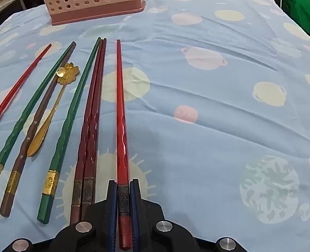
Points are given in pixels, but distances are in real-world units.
Please compute the straight-line distance between the point at (145,217) and the point at (279,100). No need to be exact.
Answer: 17 cm.
Given the point at (180,229) and the point at (262,220), return the one farther from the camera.
Answer: The point at (262,220).
So how far away from us is the point at (253,156) in this picture? No need to be exact.
Answer: 14 cm.
Looking at this photo, is the point at (267,250) farther from the camera than the point at (33,158)? Return a boolean.
Answer: False
which is deeper the point at (279,100) or the point at (145,217)
Answer: The point at (279,100).
Distance between the point at (180,229) and the point at (253,156) please
No need to be exact.
Answer: 9 cm.
